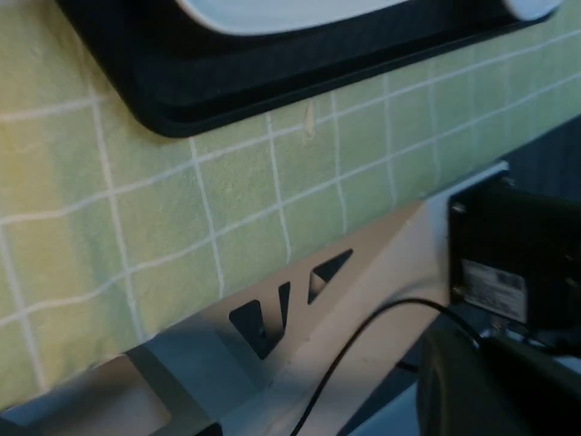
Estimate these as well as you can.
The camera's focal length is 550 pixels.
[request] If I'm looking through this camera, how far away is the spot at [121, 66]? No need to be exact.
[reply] ~22 centimetres
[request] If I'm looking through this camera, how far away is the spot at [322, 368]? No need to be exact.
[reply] ~42 centimetres
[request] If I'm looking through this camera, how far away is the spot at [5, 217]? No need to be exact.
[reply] ~21 centimetres
